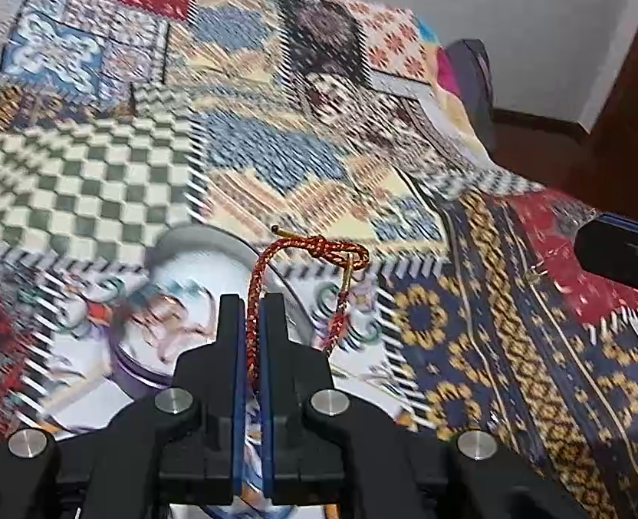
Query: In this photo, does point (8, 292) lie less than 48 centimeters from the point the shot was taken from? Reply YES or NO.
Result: YES
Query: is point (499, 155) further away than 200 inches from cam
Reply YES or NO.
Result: NO
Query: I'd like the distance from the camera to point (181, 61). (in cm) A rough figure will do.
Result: approximately 56 centimeters
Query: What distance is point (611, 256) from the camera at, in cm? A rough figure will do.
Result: approximately 14 centimeters
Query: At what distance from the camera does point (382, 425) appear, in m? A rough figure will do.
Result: approximately 0.08 meters
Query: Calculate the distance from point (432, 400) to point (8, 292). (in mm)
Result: approximately 246 millimeters
